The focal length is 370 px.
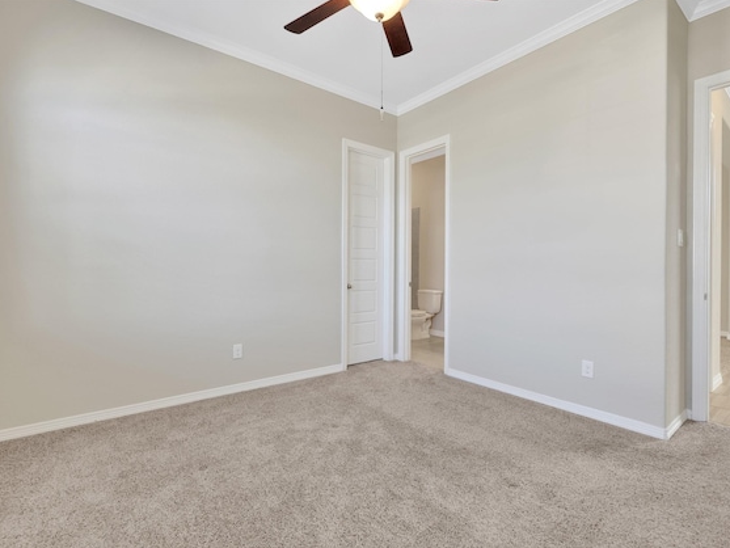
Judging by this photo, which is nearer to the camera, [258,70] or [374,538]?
[374,538]

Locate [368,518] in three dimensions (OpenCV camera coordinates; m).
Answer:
(0.02, 1.04, 1.56)

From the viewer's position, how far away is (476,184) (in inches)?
134

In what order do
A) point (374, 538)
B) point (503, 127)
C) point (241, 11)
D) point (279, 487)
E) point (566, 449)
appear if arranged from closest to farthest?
point (374, 538)
point (279, 487)
point (566, 449)
point (241, 11)
point (503, 127)

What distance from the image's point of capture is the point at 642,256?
7.79 feet

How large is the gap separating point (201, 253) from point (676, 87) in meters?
3.53

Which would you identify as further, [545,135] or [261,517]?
[545,135]

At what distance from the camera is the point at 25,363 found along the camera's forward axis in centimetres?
231

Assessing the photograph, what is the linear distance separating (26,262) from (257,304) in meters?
1.53

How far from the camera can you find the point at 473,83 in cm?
342

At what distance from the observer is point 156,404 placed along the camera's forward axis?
109 inches

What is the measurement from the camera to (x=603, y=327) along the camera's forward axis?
2565 millimetres

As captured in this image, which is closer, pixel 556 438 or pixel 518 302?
pixel 556 438

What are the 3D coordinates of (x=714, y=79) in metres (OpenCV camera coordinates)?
(2.29, -1.27, 2.41)

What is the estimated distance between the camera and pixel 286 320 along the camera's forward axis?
3.40m

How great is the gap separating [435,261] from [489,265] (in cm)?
262

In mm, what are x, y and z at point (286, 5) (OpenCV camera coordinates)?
(-542, -1848, 2563)

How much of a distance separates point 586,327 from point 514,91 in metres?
2.00

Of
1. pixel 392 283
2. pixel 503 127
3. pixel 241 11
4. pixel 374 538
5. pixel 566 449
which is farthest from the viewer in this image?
pixel 392 283

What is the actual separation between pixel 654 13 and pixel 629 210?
4.03 ft

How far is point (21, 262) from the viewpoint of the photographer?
229 cm

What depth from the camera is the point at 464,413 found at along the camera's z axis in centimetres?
270

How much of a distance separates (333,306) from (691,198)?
2.92 meters
